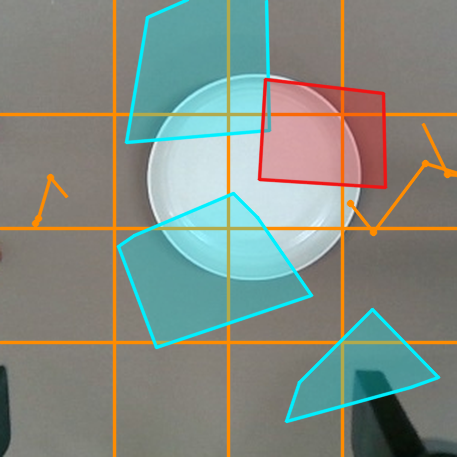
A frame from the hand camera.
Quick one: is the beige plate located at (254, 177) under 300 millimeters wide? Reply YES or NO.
YES
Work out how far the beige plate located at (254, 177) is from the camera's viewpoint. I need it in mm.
Somewhere near 564 millimeters.
